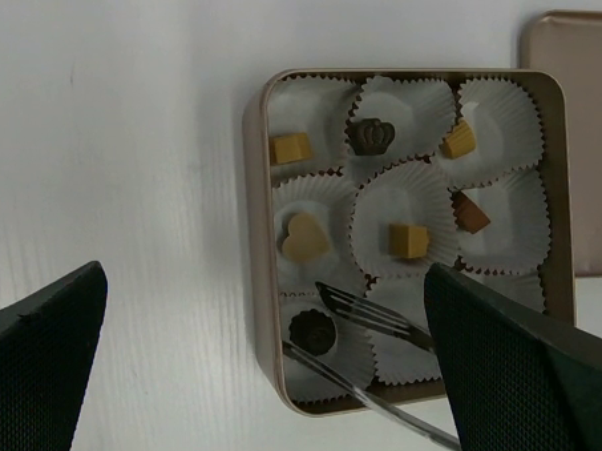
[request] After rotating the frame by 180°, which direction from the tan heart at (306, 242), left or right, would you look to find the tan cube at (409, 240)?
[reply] left
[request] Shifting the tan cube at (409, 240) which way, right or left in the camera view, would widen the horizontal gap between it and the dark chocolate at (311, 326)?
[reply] right
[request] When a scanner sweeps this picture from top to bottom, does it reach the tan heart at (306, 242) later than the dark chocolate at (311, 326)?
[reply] no
